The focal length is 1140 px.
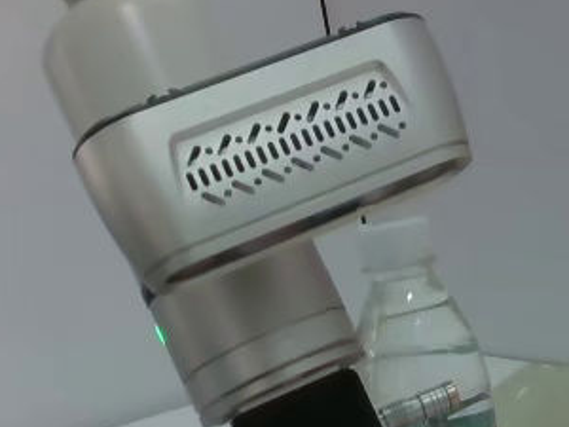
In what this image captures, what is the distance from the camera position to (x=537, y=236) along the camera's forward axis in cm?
86.9

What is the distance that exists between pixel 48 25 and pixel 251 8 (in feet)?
0.575

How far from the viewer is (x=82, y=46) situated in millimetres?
327

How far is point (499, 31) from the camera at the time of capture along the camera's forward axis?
0.856 m

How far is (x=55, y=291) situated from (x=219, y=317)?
663mm

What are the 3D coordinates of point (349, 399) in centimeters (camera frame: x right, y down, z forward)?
(1.8, 5.1, 31.4)

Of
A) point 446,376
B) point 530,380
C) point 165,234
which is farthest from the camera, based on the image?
point 530,380

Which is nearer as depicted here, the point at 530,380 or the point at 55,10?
the point at 530,380

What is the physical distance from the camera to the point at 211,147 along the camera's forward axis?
290mm

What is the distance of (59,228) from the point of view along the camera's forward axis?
0.952m

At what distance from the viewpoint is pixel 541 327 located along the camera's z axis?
88.9 cm

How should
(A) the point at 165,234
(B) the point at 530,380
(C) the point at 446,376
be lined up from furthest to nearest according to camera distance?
(B) the point at 530,380, (C) the point at 446,376, (A) the point at 165,234

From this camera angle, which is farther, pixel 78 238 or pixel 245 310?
pixel 78 238

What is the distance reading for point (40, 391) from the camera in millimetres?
952

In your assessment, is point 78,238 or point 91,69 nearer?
point 91,69

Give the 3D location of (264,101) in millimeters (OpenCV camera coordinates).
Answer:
(-5, -28, 292)

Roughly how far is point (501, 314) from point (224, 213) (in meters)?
0.674

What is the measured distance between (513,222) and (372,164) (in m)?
0.621

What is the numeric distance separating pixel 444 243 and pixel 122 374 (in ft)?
0.970

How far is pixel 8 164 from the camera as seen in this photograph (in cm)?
93.3

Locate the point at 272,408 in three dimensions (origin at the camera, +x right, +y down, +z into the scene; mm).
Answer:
(-4, 53, 312)

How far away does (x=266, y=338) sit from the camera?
312 millimetres

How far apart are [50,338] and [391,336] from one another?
533mm
